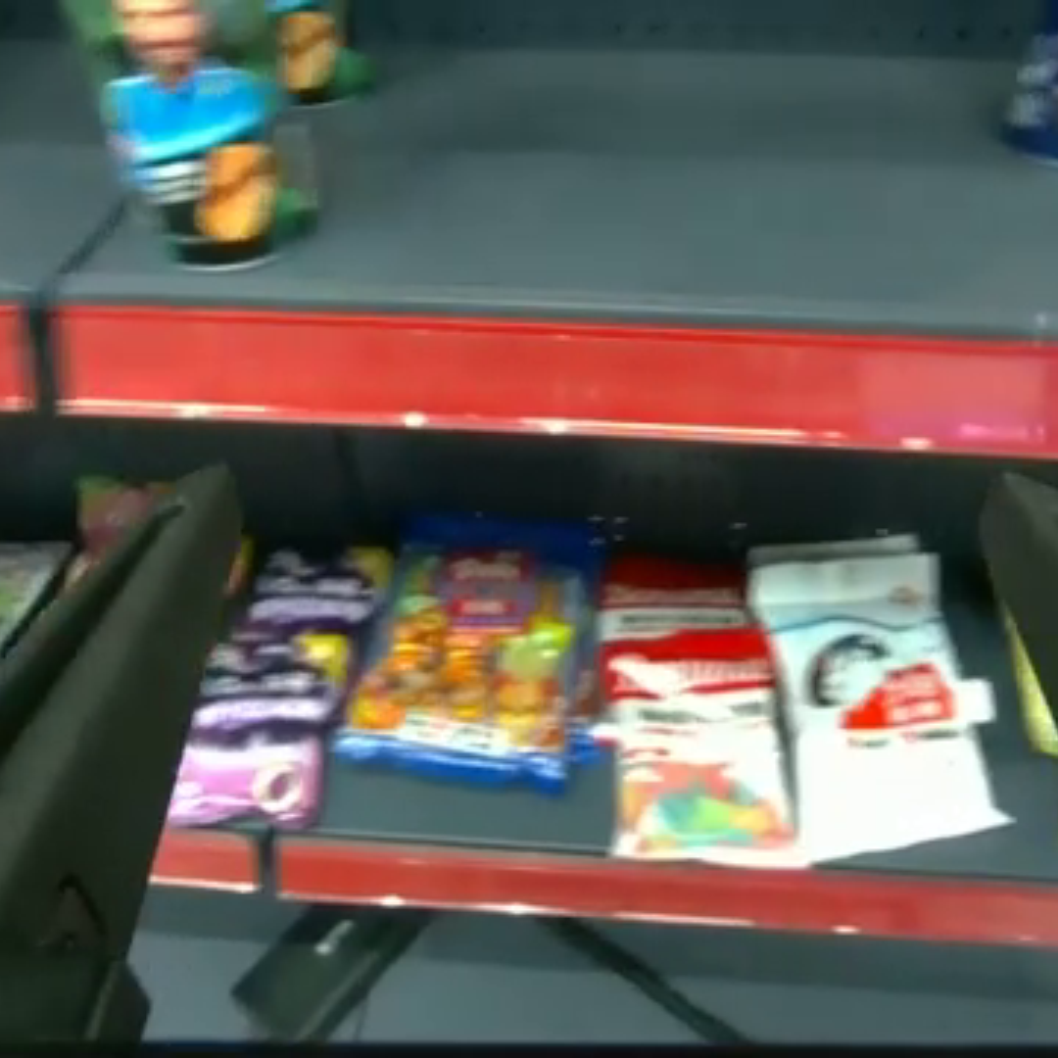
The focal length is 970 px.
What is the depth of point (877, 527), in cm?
79.5
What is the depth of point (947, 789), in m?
0.65
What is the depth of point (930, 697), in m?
0.67
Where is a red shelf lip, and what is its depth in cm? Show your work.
Location: (1033, 398)
Edges: (770, 443), (775, 334)
Apparent size = sqrt((775 - 770)**2 + (443 - 334)**2) = 109 px
Physical size ~ 3.8 cm
Depth = focal length * physical size / apparent size = 970 * 3.8 / 109 = 33.8 cm
